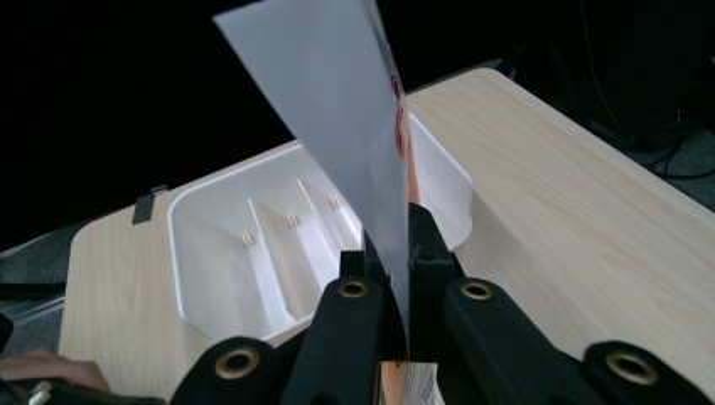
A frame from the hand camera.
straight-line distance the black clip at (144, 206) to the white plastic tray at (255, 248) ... 18 cm
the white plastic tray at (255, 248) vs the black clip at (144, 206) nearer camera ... the white plastic tray
